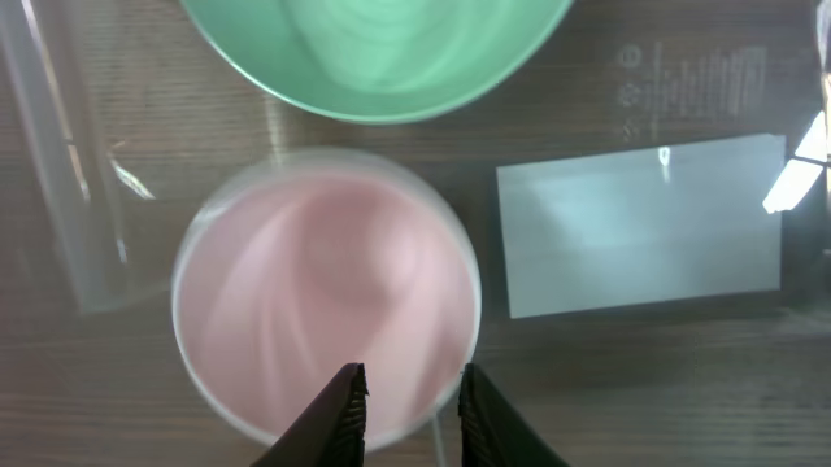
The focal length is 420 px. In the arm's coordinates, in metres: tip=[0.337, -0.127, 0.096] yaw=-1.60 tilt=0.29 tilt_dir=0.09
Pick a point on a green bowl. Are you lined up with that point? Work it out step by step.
Green bowl: pixel (368, 60)
Spot straight below the gripper: (422, 268)
Gap right in the picture ≈ -0.022 m
Gap up in the picture ≈ 0.087 m
Picture right, in the arm's axes = (cos(yaw), sin(yaw)) = (cos(-1.60), sin(-1.60)) = (-0.029, -1.000)
Picture up, in the arm's axes = (-sin(yaw), cos(yaw)) = (1.000, -0.029)
Move = gap right × picture right + gap up × picture up = -0.022 × (-0.029, -1.000) + 0.087 × (1.000, -0.029) = (0.088, 0.019) m
New position = tip + move = (0.337, -0.127) + (0.088, 0.019) = (0.425, -0.108) m
Distance to move = √(0.088² + 0.019²) = 0.090 m
Lined up (within 0.02 m)? 0.090 ≥ 0.02, so no
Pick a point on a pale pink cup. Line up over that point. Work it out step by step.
Pale pink cup: pixel (327, 273)
Spot straight below the gripper: (422, 268)
Gap right in the picture ≈ -0.039 m
Gap up in the picture ≈ 0.003 m
Picture right, in the arm's axes = (cos(yaw), sin(yaw)) = (cos(-1.60), sin(-1.60)) = (-0.029, -1.000)
Picture up, in the arm's axes = (-sin(yaw), cos(yaw)) = (1.000, -0.029)
Move = gap right × picture right + gap up × picture up = -0.039 × (-0.029, -1.000) + 0.003 × (1.000, -0.029) = (0.004, 0.039) m
New position = tip + move = (0.337, -0.127) + (0.004, 0.039) = (0.341, -0.088) m
Distance to move = √(0.004² + 0.039²) = 0.039 m
Already lined up (within 0.02 m)? 0.039 ≥ 0.02, so no
